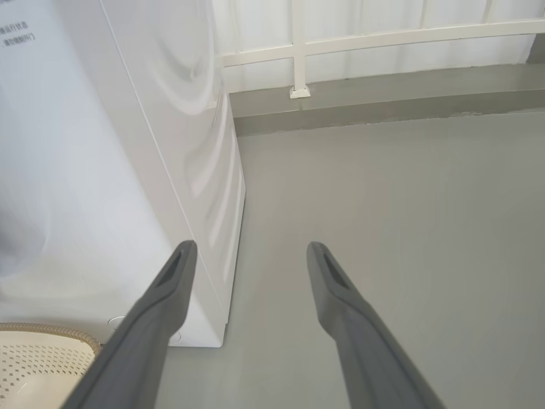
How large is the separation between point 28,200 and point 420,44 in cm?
126.5

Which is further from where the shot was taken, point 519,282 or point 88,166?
point 519,282

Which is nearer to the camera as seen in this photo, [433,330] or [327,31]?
[433,330]

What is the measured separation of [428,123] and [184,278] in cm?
109.5

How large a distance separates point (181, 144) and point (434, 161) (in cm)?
74.4

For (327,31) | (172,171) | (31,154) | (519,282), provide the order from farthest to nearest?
(327,31)
(519,282)
(172,171)
(31,154)

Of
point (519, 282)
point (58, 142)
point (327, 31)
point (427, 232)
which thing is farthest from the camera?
point (327, 31)

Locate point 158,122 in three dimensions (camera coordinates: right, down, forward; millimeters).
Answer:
(-109, -78, 261)

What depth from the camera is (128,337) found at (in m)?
0.062

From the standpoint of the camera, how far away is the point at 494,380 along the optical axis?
38.7 cm

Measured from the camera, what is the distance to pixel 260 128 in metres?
1.047

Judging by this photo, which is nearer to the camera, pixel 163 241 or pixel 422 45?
pixel 163 241

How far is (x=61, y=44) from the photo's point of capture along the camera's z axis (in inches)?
6.11

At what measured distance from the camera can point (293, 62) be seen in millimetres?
1074

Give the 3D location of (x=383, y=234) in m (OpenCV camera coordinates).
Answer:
(0.241, 0.066, 0.627)

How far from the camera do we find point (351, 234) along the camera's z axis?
63.7 cm

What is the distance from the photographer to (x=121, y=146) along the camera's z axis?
0.662 ft

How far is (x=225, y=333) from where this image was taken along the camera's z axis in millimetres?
477

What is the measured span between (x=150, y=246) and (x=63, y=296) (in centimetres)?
18.3

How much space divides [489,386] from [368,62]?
3.561ft

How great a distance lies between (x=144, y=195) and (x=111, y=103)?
0.074 metres

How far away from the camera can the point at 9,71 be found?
0.530 feet

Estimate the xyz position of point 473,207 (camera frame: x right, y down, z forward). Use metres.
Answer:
(0.452, 0.008, 0.663)
